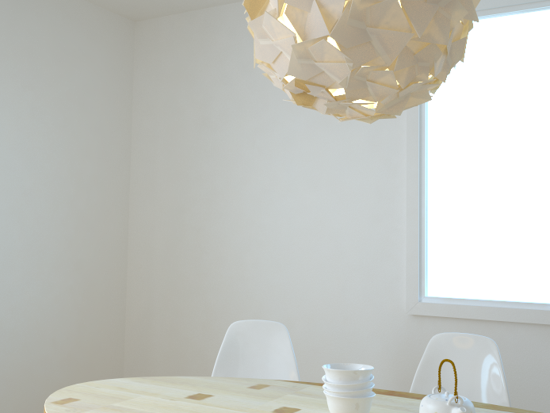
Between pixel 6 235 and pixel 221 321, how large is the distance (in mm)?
1325

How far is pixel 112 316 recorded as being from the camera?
442cm

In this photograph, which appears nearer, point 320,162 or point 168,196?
point 320,162

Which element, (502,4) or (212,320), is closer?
(502,4)

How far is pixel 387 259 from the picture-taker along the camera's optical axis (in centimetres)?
370

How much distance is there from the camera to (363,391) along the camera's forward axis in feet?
6.65

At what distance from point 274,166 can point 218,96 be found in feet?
1.98

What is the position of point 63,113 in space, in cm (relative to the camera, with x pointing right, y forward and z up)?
(-125, 405, 54)

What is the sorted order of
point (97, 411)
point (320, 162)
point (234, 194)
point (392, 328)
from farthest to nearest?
1. point (234, 194)
2. point (320, 162)
3. point (392, 328)
4. point (97, 411)

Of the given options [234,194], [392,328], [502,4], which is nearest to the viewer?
[502,4]

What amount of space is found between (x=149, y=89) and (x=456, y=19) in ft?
10.0

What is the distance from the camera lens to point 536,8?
3388mm

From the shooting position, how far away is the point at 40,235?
12.8 feet

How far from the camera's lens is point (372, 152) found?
378 centimetres

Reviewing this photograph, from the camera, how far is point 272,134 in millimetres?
4076

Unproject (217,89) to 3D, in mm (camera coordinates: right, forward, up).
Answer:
(-353, 4278, 716)

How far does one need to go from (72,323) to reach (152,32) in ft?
6.33

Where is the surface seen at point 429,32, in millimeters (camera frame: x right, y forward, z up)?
(381, 1749, 430)

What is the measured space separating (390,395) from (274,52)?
1.28 metres

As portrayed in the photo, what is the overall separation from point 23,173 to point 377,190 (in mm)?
1929

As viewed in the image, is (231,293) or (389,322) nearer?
(389,322)

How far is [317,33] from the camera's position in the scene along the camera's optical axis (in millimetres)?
1728

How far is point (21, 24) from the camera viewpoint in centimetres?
379
